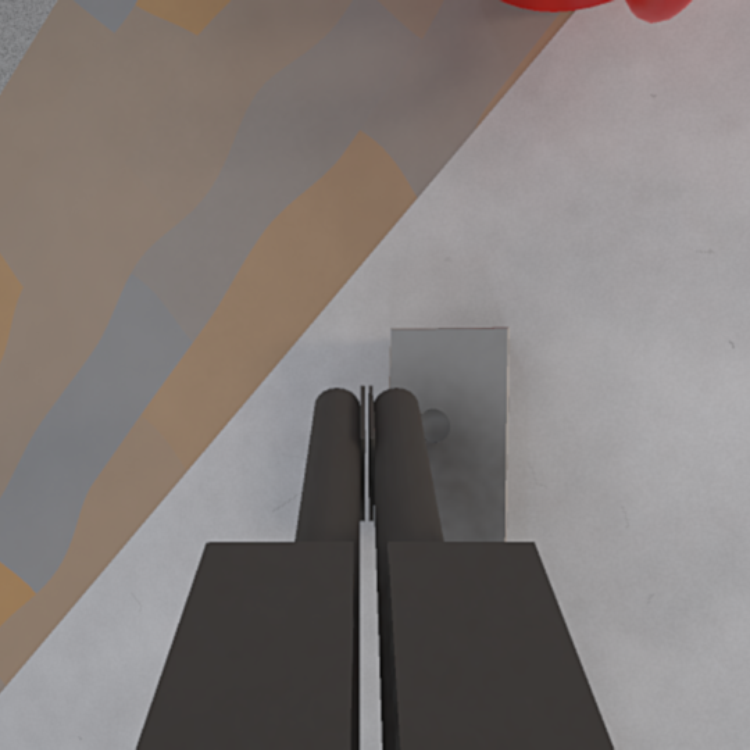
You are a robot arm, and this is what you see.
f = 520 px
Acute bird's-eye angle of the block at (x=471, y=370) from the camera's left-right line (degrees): 89
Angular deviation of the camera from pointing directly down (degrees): 15
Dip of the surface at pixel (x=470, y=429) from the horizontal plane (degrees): 0
